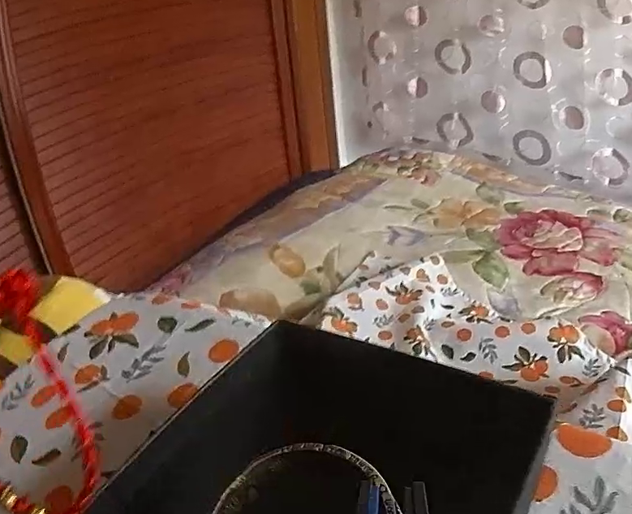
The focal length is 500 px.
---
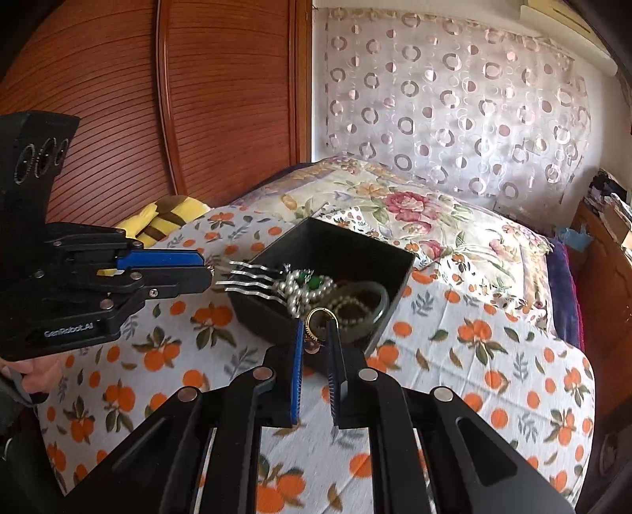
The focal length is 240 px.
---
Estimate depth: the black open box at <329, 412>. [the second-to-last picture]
~0.216 m

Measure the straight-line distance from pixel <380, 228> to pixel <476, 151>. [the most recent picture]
~1.344 m

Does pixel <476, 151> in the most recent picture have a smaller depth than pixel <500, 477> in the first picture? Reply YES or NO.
NO

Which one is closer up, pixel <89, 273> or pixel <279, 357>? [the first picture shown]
pixel <279, 357>

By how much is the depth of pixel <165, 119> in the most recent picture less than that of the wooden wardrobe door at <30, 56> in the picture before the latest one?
0.106 m

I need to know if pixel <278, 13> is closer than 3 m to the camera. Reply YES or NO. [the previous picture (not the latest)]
YES

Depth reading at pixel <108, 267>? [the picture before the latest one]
~0.932 m

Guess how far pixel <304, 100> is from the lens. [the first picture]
~1.329 m

